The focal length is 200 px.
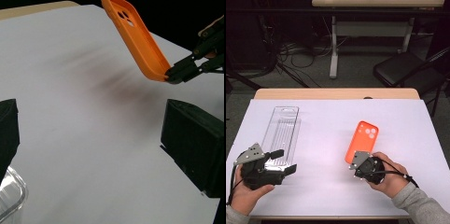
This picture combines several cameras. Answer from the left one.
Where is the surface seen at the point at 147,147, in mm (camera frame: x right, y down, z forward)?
(45, 48, 282)

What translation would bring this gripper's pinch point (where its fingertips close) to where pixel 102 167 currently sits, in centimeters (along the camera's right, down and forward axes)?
(-0.3, 6.2, 12.4)

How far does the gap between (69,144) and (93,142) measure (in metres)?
0.03

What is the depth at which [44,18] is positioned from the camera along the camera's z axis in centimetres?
47.7

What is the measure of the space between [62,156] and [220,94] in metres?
0.37

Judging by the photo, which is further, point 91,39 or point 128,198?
point 91,39

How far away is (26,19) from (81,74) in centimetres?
22.8

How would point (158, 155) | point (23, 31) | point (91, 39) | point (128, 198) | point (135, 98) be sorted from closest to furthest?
point (128, 198), point (158, 155), point (135, 98), point (23, 31), point (91, 39)

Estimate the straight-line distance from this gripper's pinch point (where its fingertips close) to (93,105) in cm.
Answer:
19.9

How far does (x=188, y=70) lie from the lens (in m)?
0.28

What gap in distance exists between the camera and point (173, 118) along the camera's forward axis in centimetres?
10.1

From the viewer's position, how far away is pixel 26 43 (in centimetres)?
37.6

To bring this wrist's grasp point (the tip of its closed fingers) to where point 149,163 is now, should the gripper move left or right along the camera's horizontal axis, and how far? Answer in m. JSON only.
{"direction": "right", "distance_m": 0.055}

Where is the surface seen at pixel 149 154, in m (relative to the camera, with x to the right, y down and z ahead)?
(0.048, 0.055, 0.275)

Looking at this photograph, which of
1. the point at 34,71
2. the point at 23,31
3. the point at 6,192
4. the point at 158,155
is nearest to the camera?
the point at 6,192

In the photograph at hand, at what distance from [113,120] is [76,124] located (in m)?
0.06

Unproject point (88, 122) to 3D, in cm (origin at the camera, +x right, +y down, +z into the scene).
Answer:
(-3.4, 1.5, 27.9)

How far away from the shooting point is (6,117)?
81 mm

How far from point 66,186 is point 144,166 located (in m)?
0.10

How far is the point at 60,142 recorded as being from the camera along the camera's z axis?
0.790ft

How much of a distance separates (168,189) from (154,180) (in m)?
0.02

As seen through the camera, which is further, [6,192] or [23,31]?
[23,31]

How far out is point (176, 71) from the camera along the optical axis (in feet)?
0.92

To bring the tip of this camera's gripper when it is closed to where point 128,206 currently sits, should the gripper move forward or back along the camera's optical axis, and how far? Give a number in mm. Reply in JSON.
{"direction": "forward", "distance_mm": 103}

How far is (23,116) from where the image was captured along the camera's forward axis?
0.821 ft

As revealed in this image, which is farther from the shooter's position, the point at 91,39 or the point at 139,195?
the point at 91,39

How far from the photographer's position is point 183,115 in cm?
9.4
